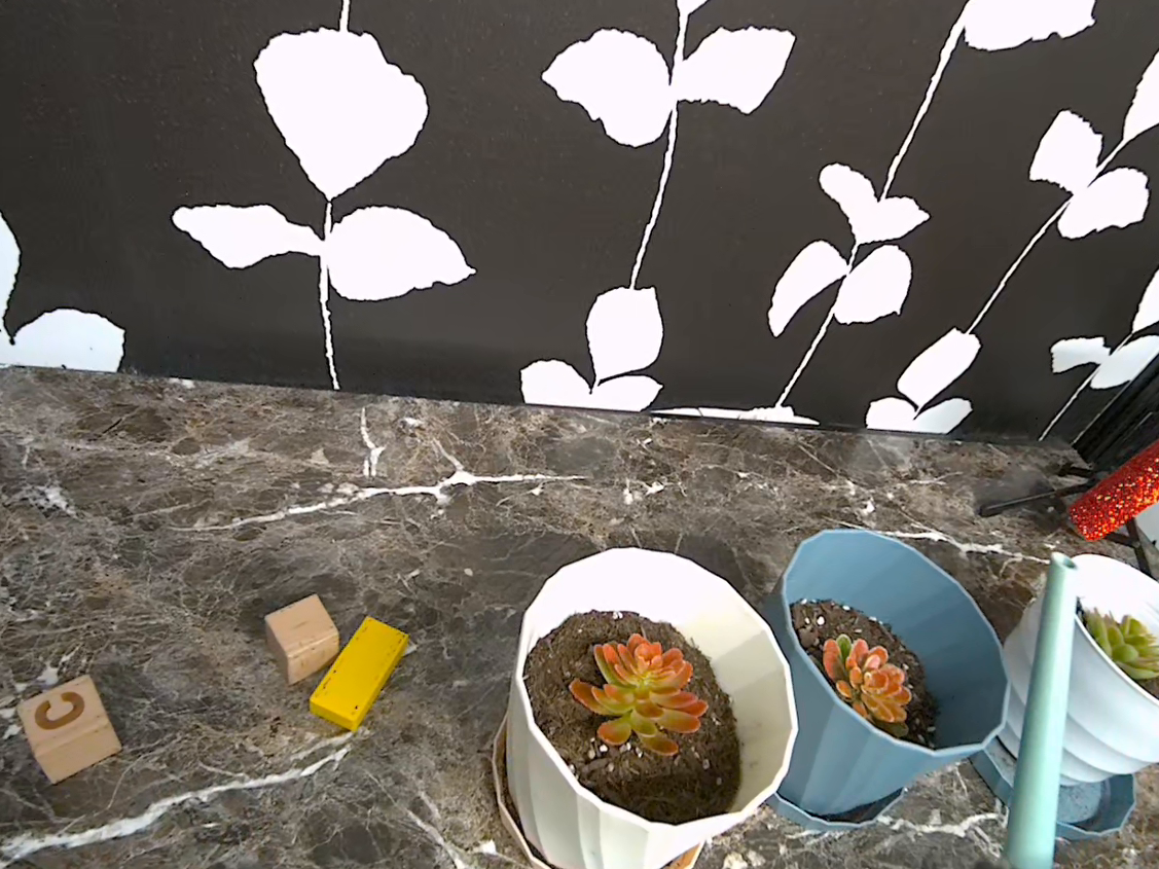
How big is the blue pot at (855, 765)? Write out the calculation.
Real size ≈ 14.3 cm
Opposite edges: (874, 533), (898, 790)
Size in pixels = √((898 - 874)² + (790 - 533)²) = 258 px
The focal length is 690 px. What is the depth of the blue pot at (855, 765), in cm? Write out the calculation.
Depth = focal length · real size / size in pixels = 690 · 14.3 / 258 = 38.2 cm
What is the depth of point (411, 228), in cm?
50.9
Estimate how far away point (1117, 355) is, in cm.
80.7
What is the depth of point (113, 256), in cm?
47.0
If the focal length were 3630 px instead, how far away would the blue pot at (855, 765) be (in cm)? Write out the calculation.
Depth = focal length · real size / size in pixels = 3630 · 14.3 / 258 = 201.2 cm
